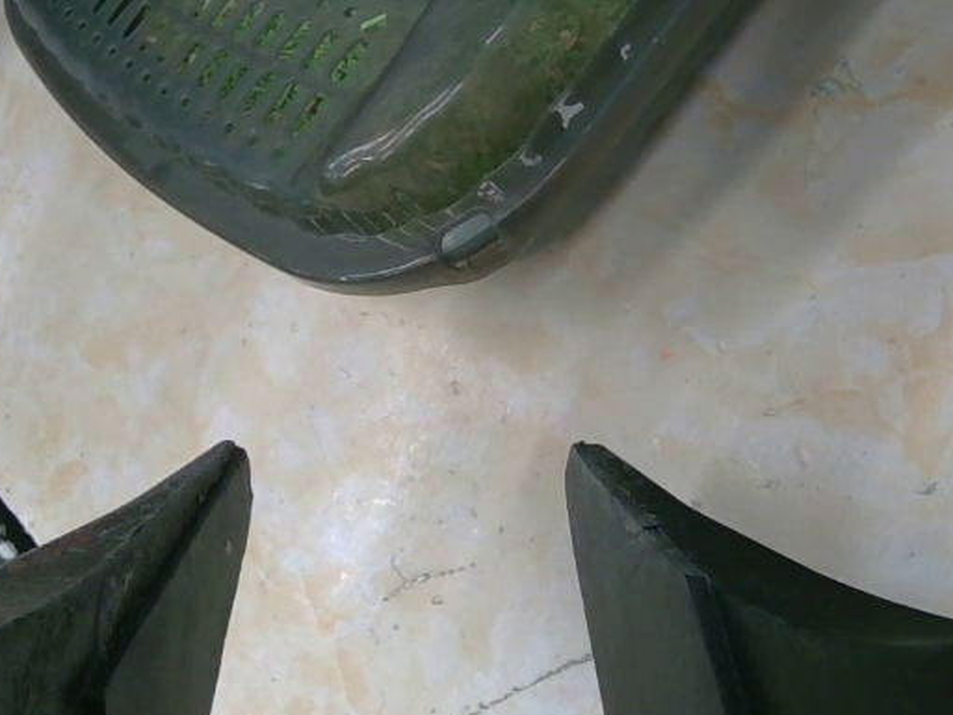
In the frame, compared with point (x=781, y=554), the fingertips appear higher.
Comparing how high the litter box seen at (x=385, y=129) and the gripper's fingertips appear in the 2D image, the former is higher.
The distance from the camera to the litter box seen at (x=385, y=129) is 16.5 centimetres.
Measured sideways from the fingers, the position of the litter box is 0.6 centimetres to the left.
